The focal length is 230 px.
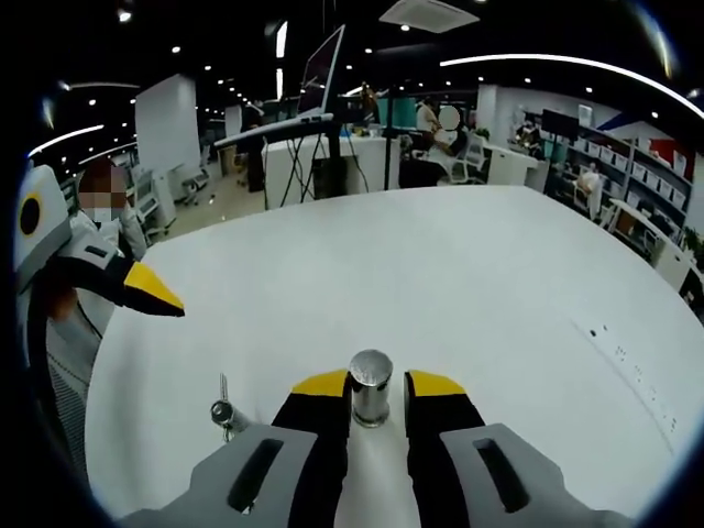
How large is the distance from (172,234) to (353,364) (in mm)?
3018

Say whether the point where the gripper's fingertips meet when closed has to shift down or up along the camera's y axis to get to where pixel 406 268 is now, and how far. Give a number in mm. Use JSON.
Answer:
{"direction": "up", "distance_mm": 62}

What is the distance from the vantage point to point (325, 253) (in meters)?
0.295

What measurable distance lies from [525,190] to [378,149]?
133.5 cm

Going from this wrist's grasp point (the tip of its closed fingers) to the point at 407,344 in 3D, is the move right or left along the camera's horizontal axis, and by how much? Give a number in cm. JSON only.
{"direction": "right", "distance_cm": 2.9}

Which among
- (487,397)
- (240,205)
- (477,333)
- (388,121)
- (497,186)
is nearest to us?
(487,397)

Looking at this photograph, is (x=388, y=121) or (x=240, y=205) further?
(x=240, y=205)

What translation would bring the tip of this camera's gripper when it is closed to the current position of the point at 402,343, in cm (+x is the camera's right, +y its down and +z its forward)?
(2.5, 0.0, 5.8)

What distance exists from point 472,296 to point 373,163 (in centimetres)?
176.9

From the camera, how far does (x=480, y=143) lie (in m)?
2.695

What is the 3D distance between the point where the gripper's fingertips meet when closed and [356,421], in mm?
40

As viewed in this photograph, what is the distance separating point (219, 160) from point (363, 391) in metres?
5.324

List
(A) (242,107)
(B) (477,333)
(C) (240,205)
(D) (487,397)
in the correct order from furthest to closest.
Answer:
1. (A) (242,107)
2. (C) (240,205)
3. (B) (477,333)
4. (D) (487,397)

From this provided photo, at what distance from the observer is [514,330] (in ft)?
0.613

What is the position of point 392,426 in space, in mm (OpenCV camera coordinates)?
(17, 103, 127)

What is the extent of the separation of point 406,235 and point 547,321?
0.224 m

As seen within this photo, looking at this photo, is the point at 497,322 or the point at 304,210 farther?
the point at 304,210

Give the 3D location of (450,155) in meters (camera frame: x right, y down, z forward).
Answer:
(0.850, -1.150, 2.063)

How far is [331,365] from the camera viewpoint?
0.546ft

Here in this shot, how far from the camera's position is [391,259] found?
28.4 cm

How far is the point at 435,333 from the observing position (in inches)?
7.51

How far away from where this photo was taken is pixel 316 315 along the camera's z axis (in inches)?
8.22

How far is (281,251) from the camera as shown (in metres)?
0.300

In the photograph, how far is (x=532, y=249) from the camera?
0.314m

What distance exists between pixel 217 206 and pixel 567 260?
11.494 feet

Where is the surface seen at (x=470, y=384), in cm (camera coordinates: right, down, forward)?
(7.8, 8.7, 14.8)

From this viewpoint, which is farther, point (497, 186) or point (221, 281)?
point (497, 186)
